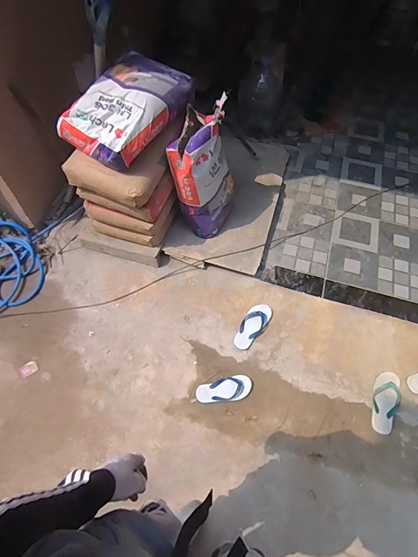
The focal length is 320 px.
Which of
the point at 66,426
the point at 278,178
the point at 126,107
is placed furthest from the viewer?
the point at 278,178

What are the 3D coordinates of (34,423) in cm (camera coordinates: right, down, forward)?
(-79.3, 65.9, 145.2)

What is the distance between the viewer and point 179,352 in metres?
1.612

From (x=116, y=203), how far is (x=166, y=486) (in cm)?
123.5

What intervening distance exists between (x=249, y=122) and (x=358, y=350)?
1747mm

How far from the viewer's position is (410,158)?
2384 millimetres

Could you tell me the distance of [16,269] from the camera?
1935 mm

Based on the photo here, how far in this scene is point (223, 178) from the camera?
1621 mm

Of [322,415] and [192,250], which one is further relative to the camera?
[192,250]

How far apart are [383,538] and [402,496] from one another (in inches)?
6.59

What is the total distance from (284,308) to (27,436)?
134.9cm

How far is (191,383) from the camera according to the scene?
5.001 ft

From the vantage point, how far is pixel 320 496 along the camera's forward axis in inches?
50.64

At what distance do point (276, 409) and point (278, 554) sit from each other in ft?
1.683

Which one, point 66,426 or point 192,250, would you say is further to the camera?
point 192,250

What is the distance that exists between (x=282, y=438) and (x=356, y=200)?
60.46 inches

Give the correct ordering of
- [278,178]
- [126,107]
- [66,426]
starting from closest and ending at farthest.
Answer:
[126,107] → [66,426] → [278,178]

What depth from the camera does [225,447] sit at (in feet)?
4.519

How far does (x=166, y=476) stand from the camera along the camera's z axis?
4.315ft

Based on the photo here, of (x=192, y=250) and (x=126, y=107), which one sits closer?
(x=126, y=107)

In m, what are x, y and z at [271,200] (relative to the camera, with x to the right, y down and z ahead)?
(0.388, -0.484, 1.991)

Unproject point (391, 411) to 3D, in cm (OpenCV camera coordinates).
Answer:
(81.9, 59.8, 143.2)

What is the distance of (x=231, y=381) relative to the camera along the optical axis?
1498 millimetres
